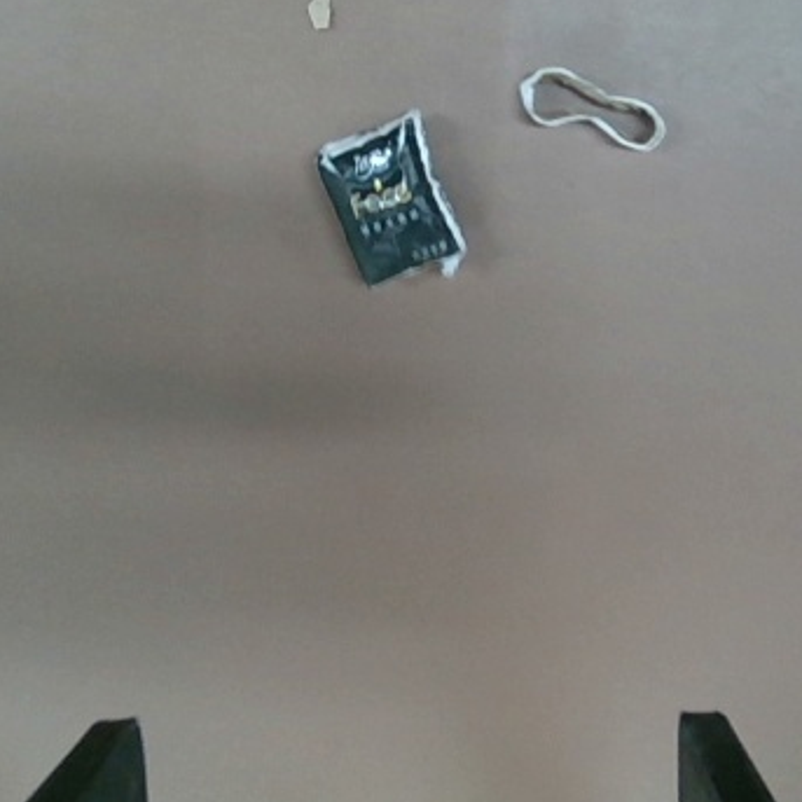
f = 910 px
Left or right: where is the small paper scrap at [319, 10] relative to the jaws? left
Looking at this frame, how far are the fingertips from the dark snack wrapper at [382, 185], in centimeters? ~31.7cm
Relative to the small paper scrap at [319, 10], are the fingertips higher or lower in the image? lower
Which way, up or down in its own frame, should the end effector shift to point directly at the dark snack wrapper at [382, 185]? up
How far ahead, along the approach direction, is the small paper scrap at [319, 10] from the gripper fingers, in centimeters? ~30.4cm
